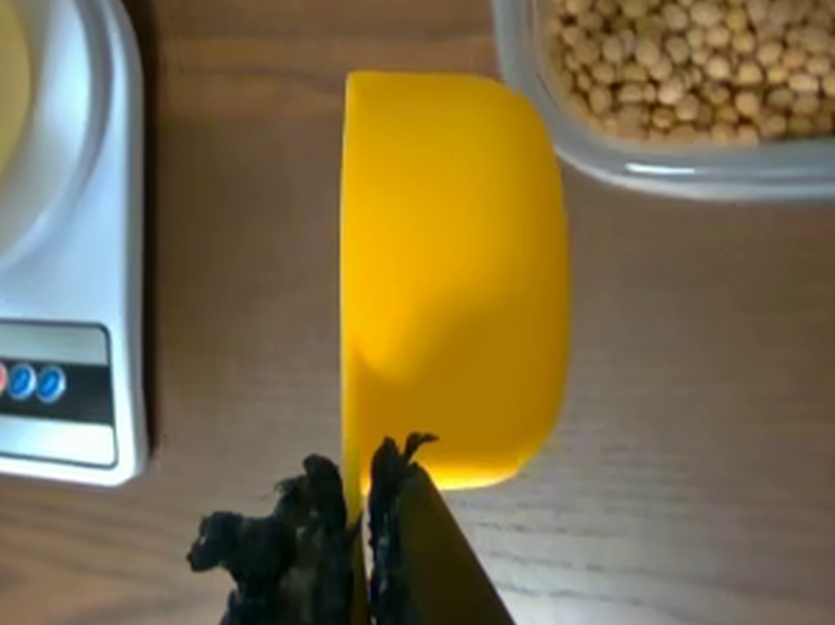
What's the minimum gripper opening that fits around the glossy yellow scoop seen at (454, 219)? Give it in cm. Answer in a sentence. Answer: I'd say 2.8 centimetres.
Longest visible extent of the glossy yellow scoop seen at (454, 219)? Give it in cm. Answer in a sentence. Answer: It's 5.3 centimetres long.
